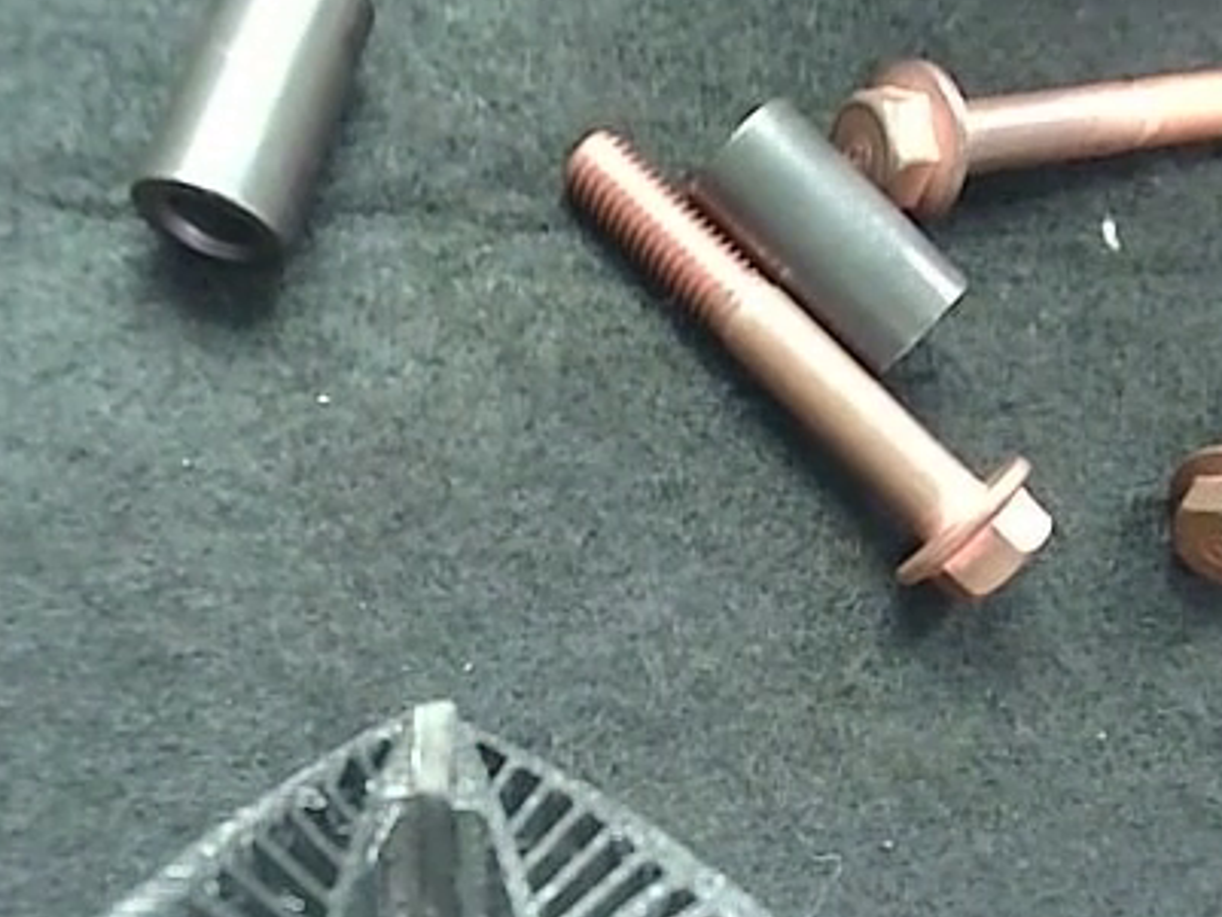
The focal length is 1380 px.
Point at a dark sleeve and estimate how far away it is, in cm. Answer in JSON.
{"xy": [251, 92], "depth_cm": 14.9}
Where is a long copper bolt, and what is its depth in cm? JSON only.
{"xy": [802, 367], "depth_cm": 16.4}
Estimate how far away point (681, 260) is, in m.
0.17
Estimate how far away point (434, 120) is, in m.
0.17
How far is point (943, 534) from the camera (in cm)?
16.0
